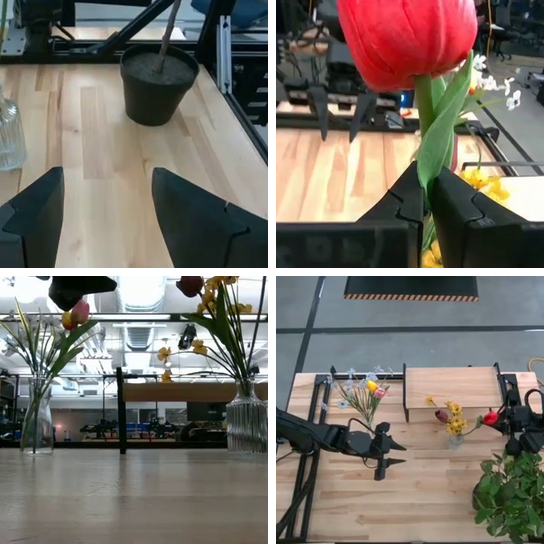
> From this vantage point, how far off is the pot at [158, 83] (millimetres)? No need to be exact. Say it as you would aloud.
Four hundred six millimetres
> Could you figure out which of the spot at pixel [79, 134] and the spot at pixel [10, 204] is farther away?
The spot at pixel [79, 134]
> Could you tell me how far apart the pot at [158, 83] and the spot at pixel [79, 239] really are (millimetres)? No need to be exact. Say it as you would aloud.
Two hundred thirty-seven millimetres
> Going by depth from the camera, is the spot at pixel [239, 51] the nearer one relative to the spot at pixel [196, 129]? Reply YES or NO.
NO
